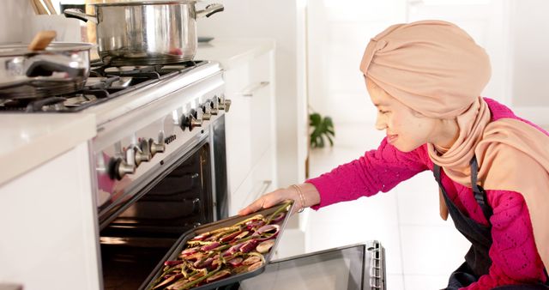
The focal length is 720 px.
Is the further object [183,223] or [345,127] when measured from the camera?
[345,127]

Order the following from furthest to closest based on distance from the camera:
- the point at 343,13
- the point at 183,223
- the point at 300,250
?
the point at 343,13 → the point at 300,250 → the point at 183,223

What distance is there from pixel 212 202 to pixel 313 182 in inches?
11.2

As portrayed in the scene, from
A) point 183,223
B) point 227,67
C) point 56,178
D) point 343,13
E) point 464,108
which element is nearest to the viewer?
point 56,178

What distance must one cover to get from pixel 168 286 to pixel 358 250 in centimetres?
44

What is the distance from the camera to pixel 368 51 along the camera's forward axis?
1.46m

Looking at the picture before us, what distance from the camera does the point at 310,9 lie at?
544 cm

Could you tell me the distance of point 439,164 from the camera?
1.54m

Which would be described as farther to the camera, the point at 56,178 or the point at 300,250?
the point at 300,250

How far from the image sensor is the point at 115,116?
1184 millimetres

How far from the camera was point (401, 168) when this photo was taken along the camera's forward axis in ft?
5.87

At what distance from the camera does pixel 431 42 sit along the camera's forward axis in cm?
139

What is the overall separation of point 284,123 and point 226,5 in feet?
1.79

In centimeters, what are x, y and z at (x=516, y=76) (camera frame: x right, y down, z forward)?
(200, -56, 593)

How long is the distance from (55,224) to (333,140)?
455 cm

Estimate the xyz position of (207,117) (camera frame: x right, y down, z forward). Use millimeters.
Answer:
(-165, -68, 1761)

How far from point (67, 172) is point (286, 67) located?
80.2 inches

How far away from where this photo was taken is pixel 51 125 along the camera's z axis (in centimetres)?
98

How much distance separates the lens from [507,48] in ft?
19.1

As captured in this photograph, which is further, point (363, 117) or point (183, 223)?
point (363, 117)

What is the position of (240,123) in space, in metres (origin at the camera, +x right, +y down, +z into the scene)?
(-0.11, -0.07, 2.28)

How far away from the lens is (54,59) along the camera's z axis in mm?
1198

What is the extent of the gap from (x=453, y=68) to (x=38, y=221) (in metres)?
0.83
